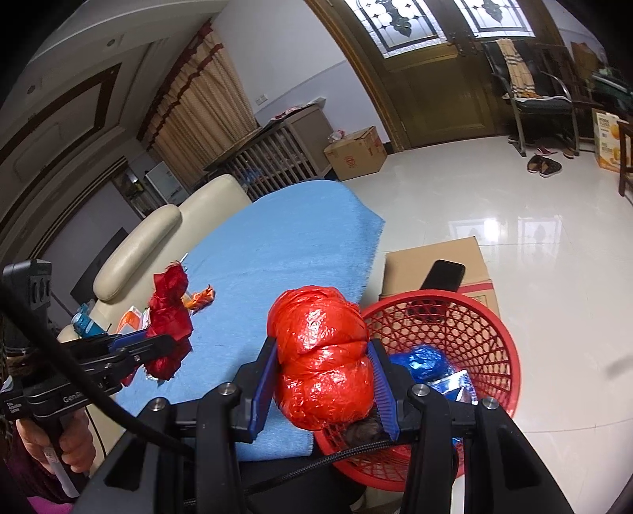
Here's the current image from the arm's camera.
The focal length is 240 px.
[request] Checking: how far is the spot at (x=408, y=110) from my camera right now? Use cm. Return JSON.
[reply] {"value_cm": 187.6}
[request] So how far is the spot at (x=202, y=401) from the spot at (x=157, y=137)? Use cm. Return JSON.
[reply] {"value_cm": 493.1}
[request] I need to know which of the spot at (x=233, y=266) and the spot at (x=179, y=365) is farther from the camera. Return JSON.
[reply] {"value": "spot at (x=233, y=266)"}
[request] Camera-to-spot at (x=273, y=375) range? Use cm. Return JSON.
[reply] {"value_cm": 9.6}
[request] Please report the distance between the lens and the spot at (x=202, y=401). Use cm. Return JSON.
[reply] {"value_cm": 6.6}
[request] Based on this photo, what's the distance between the spot at (x=179, y=365) and the spot at (x=273, y=375)? Use cm. Return JSON.
[reply] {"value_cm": 14.7}
[request] From the camera, how far is the spot at (x=285, y=252)? Use cm. Return JSON.
[reply] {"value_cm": 45.8}
[request] How far does the spot at (x=157, y=137) lie from the point of view of this shot? Use cm. Return JSON.
[reply] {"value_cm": 310.2}
